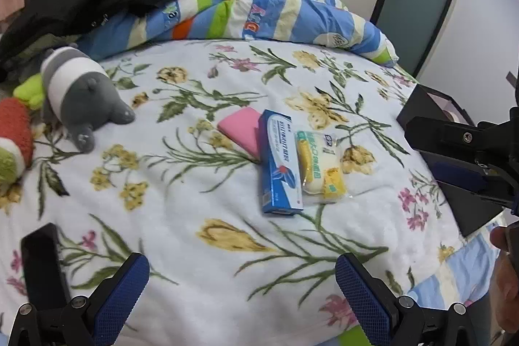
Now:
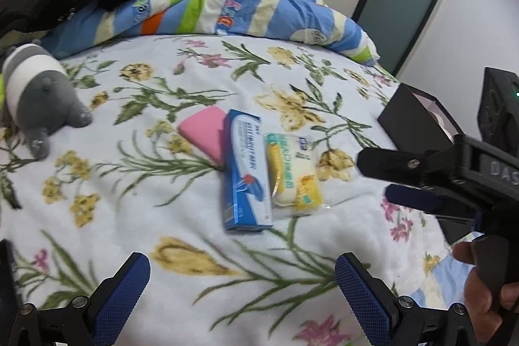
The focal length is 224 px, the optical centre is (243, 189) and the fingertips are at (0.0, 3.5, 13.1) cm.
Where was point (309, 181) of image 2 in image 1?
[334, 172]
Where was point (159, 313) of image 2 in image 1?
[204, 284]
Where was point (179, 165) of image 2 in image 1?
[220, 158]
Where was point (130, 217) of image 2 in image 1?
[177, 202]
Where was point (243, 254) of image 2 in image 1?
[278, 233]
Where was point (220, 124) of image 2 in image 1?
[255, 123]
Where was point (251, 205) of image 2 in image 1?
[285, 191]
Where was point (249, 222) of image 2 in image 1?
[284, 205]
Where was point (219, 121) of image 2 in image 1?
[255, 120]
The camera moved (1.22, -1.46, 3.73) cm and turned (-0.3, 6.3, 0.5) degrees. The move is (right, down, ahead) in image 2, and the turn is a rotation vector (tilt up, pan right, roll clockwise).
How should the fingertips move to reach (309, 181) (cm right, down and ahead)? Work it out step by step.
Match in image 1: (334, 172)
Lens distortion: small
With the camera's turn undone = (334, 172) rotated by (0.3, -6.3, -0.5) degrees = (306, 171)
Disparity in y = 171 - 181 = -10 px
Pixels from centre = 171 - 189 = -18 px
Depth = (focal length * move down - pixels from centre * move ahead) / disparity = (224 * (-1.46) - (-18) * 3.73) / (-10) = (-327.04 - (-67.14)) / (-10) = -259.9 / (-10) = 26.0 cm
Right of the camera ≈ 7.9 cm
Down from the camera ≈ -1.0 cm
Offset = (right, down, depth) - fingertips = (7.9, -1.0, 26.0) - (0.0, 3.5, 13.1) = (7.9, -4.5, 12.9) cm
Between the fingers? no
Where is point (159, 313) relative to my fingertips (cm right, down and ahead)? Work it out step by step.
Match in image 1: (204, 284)
Lens distortion: too large to triangulate
Depth ≈ 16.6 cm
Right of the camera ≈ -7.4 cm
Down from the camera ≈ 10.9 cm
Offset = (right, down, depth) - fingertips = (-7.4, 10.9, 16.6) - (0.0, 3.5, 13.1) = (-7.4, 7.4, 3.5) cm
Between the fingers? no
